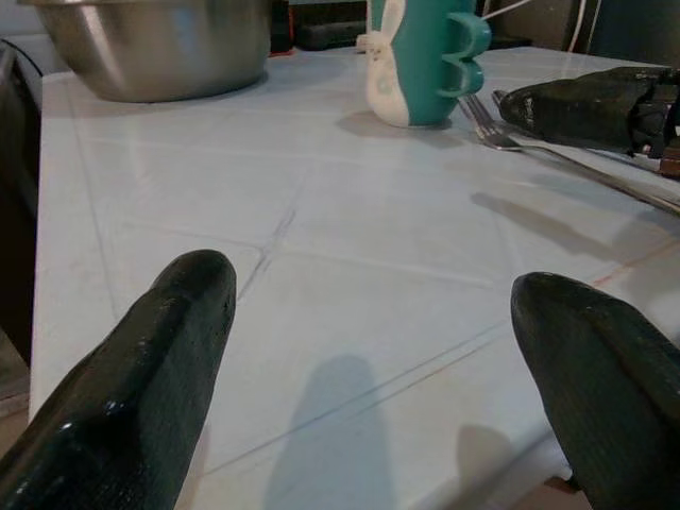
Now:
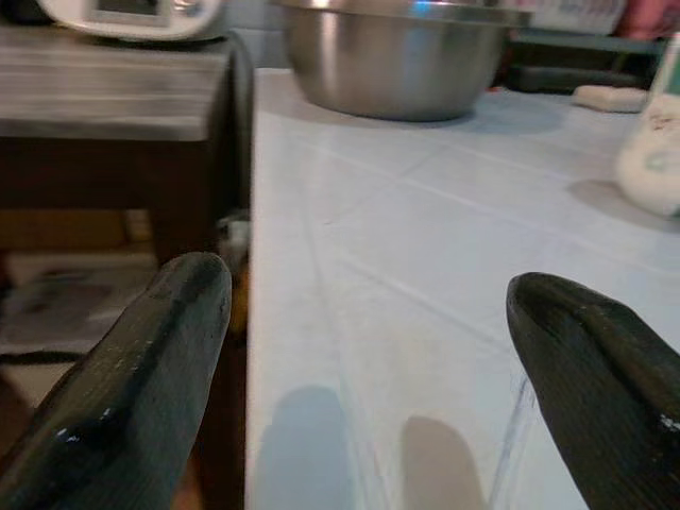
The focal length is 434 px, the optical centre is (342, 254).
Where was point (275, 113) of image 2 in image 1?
[63, 116]
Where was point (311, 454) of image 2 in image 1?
hidden
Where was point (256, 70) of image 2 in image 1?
[42, 79]
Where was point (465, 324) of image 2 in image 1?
[228, 239]
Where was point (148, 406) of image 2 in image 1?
on the gripper
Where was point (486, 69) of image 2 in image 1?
[262, 34]
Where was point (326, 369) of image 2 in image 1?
[103, 300]
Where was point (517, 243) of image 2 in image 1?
[283, 173]
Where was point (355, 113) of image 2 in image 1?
[149, 99]
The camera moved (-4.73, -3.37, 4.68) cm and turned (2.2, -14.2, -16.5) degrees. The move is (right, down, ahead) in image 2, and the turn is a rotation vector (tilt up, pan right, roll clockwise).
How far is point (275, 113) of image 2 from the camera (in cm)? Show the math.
Match in image 1: (63, 116)
Lens distortion: small
Without the rotation = (63, 116) rotated by (-2.2, 14.2, 16.5) degrees = (238, 96)
Disparity in x = 238 − 275 = -37 px
Pixels from centre = 238 − 342 = -104 px
Depth = (focal length × move right − pixels from centre × move ahead) / disparity = (434 × (-4.73) − (-104) × 4.68) / (-37) = (-2052.82 − (-486.72)) / (-37) = -1566.1 / (-37) = 42.3 cm
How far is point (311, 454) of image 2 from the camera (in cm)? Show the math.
Match in image 1: hidden, so can't triangulate
Depth ≈ 11.5 cm
